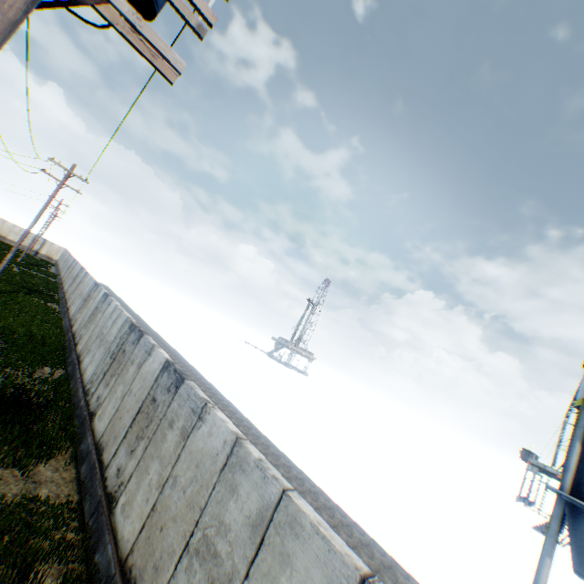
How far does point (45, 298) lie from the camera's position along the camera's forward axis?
2455 cm

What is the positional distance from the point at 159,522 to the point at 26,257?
54.1m

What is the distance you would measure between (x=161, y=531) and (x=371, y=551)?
10175 millimetres

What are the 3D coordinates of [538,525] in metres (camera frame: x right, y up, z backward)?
(27.50, -25.97, -32.53)

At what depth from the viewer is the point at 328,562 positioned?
2.96 metres

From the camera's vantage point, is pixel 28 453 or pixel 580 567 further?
pixel 580 567

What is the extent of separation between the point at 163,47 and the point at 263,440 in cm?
1828

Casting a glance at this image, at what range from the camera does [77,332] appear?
1580cm

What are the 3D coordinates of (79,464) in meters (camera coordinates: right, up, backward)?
(-5.68, -4.63, -7.82)

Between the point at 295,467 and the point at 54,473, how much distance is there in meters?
11.3

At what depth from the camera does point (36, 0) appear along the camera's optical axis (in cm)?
236

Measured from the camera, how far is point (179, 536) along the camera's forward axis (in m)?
4.43

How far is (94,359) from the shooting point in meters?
11.4

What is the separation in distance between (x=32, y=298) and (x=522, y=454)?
70.7 metres

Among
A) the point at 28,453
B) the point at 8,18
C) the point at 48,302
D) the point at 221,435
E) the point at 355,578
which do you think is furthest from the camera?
the point at 48,302

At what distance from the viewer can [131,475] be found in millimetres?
6020

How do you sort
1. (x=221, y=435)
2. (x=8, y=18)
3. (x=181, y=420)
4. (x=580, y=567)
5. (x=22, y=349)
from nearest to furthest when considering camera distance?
(x=8, y=18)
(x=221, y=435)
(x=181, y=420)
(x=22, y=349)
(x=580, y=567)

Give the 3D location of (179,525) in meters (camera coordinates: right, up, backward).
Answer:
(-1.75, -3.62, -4.54)

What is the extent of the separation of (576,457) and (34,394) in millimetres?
23692

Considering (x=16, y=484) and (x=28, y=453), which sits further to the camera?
(x=28, y=453)

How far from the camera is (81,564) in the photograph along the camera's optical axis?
5602 mm

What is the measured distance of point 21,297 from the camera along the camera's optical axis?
814 inches

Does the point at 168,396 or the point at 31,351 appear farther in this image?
the point at 31,351
